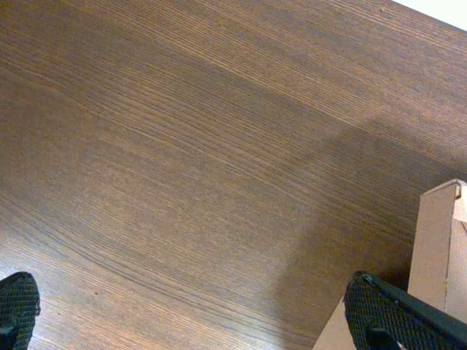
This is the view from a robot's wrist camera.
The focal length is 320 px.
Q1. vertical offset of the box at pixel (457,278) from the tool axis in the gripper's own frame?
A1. Down 14.0 cm.

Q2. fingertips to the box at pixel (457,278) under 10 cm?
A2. Nope.

